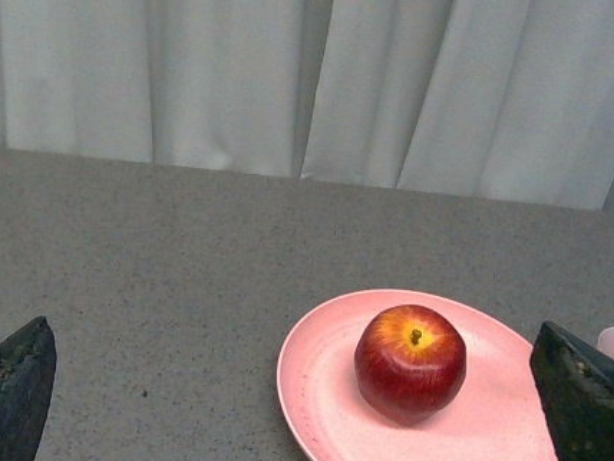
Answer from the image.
Question: Quick check: is the apple on the right side of the gripper?
Answer: Yep.

Question: Down or up in the image: which way moves the gripper away from the apple?
Answer: up

